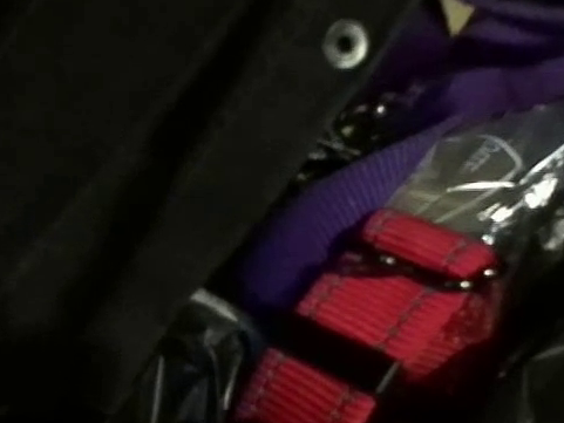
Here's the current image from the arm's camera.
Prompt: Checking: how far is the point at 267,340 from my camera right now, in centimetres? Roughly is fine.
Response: The point at 267,340 sits about 15 cm away.

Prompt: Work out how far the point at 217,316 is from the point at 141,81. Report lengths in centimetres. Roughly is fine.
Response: Around 5 cm.

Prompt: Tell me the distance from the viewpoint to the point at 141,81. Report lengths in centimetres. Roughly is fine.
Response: That's 12 cm.

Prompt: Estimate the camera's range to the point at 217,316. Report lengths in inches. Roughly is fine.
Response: The camera is 6 in from the point at 217,316.

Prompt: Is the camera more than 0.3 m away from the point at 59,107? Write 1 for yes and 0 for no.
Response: 0

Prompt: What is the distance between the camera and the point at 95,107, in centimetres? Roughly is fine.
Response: Looks like 12 cm.

